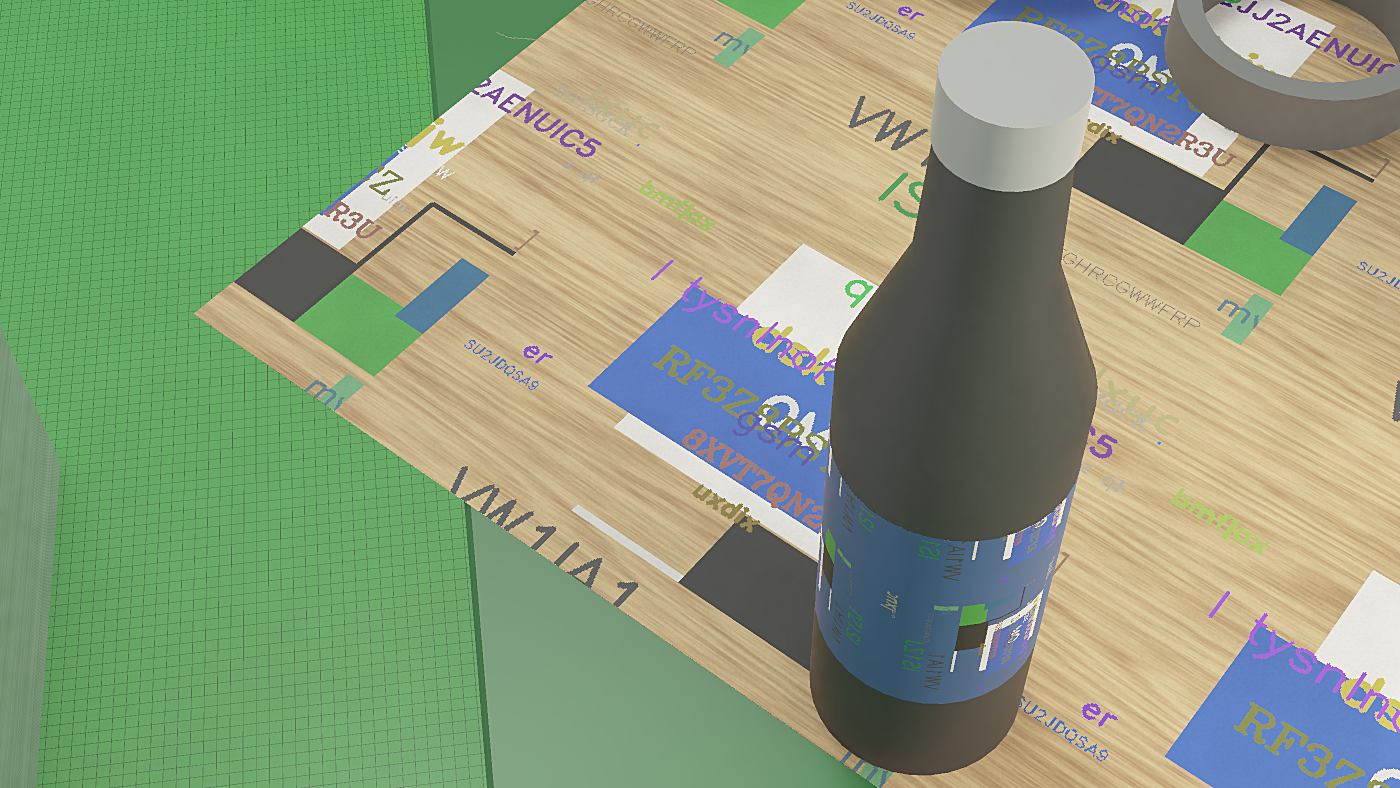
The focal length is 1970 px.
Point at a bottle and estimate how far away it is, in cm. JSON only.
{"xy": [959, 422], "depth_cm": 42.5}
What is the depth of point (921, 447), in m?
0.431
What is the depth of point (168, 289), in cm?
144.9
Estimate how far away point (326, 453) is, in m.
1.356
